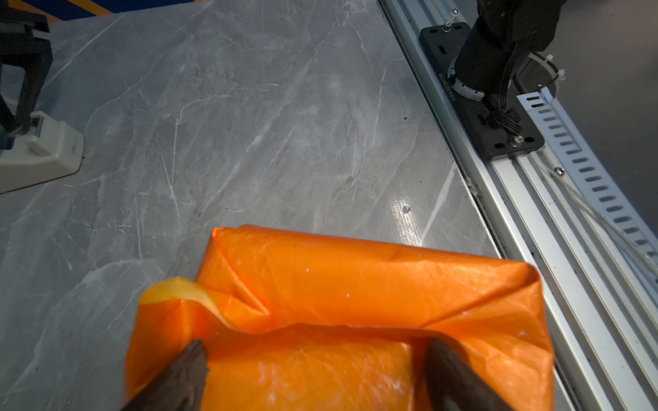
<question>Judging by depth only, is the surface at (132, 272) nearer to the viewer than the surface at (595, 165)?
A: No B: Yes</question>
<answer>B</answer>
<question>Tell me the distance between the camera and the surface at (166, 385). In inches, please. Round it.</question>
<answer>3 inches</answer>
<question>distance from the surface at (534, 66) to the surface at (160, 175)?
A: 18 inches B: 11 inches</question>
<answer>A</answer>
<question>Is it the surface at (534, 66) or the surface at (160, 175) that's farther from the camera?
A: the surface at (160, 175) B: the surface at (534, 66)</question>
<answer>B</answer>
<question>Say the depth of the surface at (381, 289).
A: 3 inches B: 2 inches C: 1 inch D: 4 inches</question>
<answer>D</answer>
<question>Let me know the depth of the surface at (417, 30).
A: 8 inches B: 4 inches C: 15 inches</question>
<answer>C</answer>
